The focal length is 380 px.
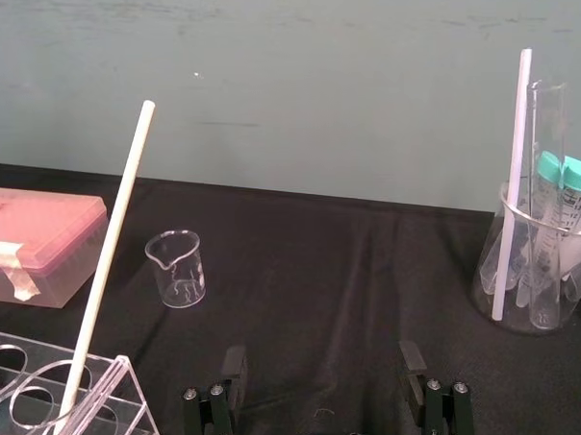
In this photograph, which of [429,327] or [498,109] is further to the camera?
[498,109]

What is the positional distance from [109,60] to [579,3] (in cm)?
75.2

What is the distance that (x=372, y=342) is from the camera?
0.879 feet

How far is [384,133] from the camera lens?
67.0cm

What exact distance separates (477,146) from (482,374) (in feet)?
1.664

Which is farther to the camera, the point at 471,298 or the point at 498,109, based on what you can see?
the point at 498,109

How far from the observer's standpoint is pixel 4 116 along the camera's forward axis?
799mm

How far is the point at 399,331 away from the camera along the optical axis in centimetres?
27.5

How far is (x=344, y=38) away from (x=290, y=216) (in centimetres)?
35.6

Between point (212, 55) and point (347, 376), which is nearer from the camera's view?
point (347, 376)

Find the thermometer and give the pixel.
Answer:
(109, 256)

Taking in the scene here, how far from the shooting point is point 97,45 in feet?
2.230

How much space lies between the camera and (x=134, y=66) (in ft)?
2.262

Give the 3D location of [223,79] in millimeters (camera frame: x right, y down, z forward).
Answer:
(-117, -244, 671)

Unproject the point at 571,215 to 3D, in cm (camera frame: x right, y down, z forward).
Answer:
(18.0, -0.1, 23.6)

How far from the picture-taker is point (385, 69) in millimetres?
613

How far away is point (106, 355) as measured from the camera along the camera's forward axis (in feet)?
0.844

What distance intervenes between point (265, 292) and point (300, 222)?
0.105 m
